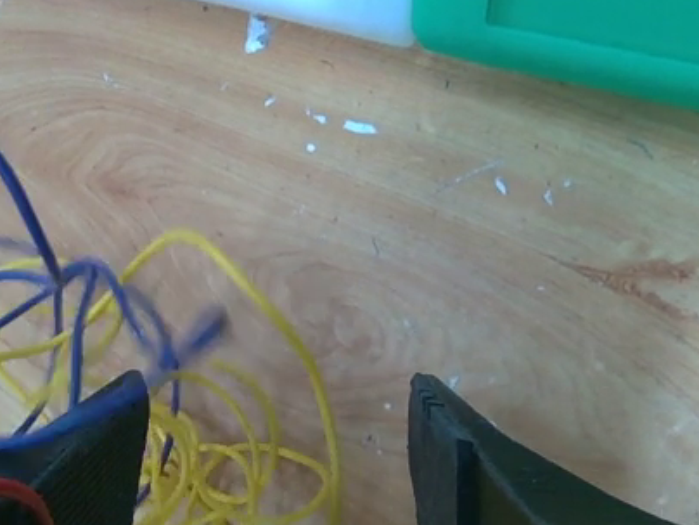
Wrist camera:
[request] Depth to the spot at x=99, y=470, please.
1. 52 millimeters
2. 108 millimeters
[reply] 2
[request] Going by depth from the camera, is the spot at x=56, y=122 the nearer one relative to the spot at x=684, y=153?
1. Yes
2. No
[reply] 2
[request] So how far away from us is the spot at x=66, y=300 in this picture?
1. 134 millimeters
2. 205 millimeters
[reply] 2
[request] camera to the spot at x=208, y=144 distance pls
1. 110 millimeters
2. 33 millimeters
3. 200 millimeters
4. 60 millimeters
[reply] 3
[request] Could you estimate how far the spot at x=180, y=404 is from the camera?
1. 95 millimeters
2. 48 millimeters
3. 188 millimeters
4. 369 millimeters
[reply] 3
